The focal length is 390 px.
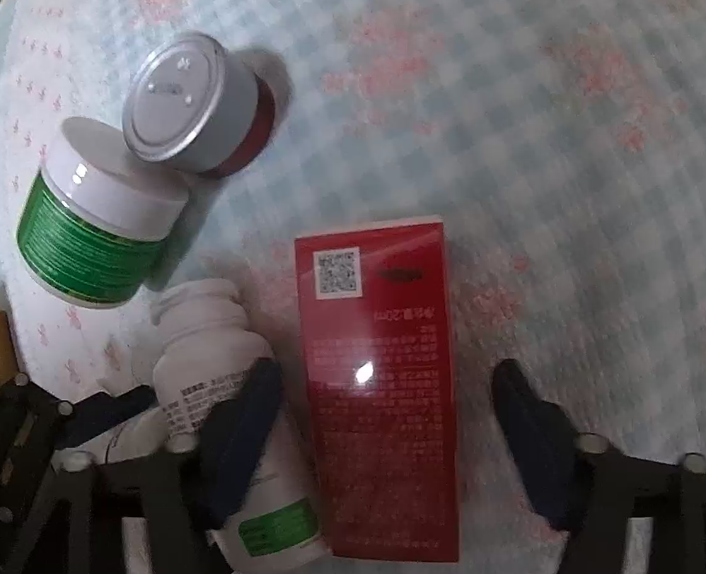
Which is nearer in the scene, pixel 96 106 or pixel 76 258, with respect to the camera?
pixel 76 258

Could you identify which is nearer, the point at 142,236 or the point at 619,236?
the point at 619,236

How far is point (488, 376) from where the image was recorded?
0.397 ft

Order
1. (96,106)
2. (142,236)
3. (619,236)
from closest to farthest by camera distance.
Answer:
(619,236) → (142,236) → (96,106)

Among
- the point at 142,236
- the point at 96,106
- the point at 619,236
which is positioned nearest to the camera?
the point at 619,236

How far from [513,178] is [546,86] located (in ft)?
0.12

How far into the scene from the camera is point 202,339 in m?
0.12

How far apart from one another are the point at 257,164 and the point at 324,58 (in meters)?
0.05

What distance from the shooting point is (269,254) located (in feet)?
0.46

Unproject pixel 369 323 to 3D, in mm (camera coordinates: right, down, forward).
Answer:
(4, 10, 102)

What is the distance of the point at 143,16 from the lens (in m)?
0.16

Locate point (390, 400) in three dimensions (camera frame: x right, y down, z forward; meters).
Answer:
(0.010, 0.031, 0.101)

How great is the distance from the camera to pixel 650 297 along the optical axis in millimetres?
102

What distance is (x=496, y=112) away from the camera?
0.12 m

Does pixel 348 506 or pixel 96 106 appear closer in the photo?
pixel 348 506

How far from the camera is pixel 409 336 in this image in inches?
3.90

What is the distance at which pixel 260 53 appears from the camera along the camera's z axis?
5.53 inches

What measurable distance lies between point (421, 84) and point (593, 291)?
3.66 inches

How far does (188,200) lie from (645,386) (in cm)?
19.2

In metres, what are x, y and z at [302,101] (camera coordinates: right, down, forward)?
(-0.021, -0.071, 0.136)

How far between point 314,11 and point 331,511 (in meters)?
0.19

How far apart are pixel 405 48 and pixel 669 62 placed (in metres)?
0.11

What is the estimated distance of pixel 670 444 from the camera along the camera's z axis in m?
0.10
